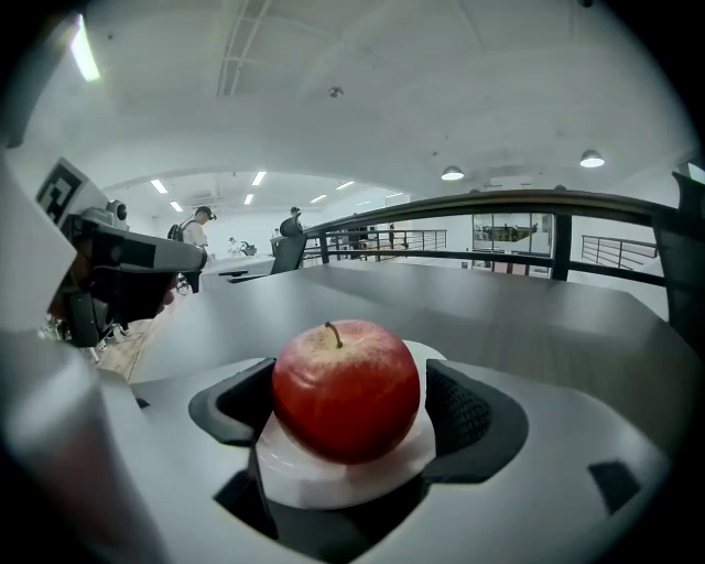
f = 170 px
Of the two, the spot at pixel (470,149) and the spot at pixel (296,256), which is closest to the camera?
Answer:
spot at pixel (296,256)
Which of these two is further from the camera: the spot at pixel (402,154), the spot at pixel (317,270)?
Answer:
spot at pixel (402,154)
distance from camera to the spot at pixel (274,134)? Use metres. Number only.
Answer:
2.08
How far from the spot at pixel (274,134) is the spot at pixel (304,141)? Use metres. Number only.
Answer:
0.54
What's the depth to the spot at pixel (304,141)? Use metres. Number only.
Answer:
2.41
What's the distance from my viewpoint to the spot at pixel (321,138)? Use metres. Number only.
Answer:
2.53
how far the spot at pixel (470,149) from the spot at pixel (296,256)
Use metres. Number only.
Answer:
5.15
